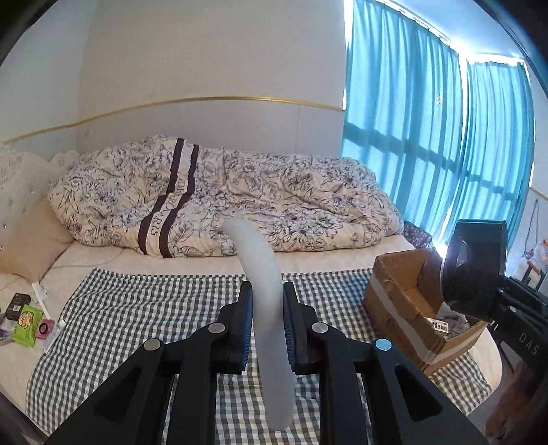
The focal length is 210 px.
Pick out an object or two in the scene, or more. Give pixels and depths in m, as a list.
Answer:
- checked cloth (137,308): 0.436 m
- curved white translucent strip (265,308): 0.110 m
- floral duvet (240,195): 0.904 m
- cardboard box (394,291): 0.354 m

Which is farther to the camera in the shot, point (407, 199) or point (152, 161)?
point (407, 199)

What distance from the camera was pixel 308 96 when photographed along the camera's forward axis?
3.806ft

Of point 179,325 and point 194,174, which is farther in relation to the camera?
point 194,174

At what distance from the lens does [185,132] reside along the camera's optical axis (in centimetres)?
118.6

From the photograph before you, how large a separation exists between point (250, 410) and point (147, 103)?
1.617 m

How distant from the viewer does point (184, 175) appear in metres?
0.901

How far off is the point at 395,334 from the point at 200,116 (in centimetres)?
143.2

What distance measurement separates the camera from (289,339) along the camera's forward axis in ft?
0.267

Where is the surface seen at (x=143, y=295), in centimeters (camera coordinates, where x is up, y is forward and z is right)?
(-16.2, 48.5, -32.9)

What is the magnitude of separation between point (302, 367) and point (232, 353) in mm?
26

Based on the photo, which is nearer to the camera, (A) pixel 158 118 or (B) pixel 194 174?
(B) pixel 194 174

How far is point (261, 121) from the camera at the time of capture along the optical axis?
47.88 inches

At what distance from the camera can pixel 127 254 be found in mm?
648

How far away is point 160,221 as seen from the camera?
0.700 meters

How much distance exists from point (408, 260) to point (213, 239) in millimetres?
583

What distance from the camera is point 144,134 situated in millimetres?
1142

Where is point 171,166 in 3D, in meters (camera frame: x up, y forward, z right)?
(0.312, 0.861, -0.432)
